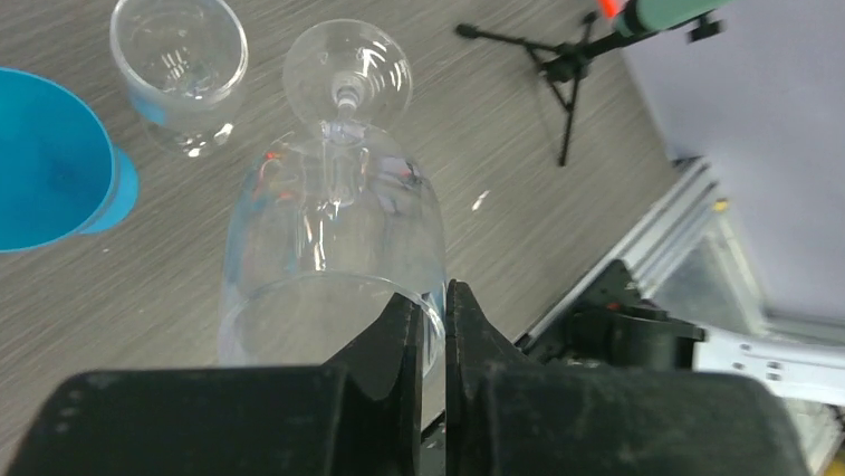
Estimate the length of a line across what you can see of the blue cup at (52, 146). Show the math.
Actual size: about 7.4 cm
Edges: (52, 82), (52, 241)
Apparent size = 241 - 82 = 159 px
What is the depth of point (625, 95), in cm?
60.7
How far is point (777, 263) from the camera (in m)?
0.68
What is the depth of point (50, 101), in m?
0.23
